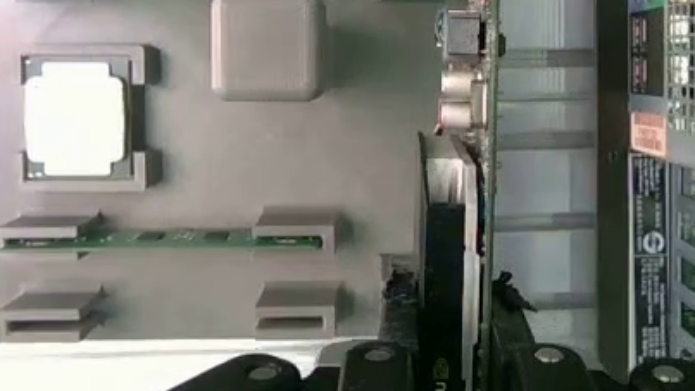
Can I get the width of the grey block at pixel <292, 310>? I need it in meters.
That'd be about 0.036 m.
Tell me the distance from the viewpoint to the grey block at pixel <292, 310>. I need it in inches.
Roughly 11.7 in.
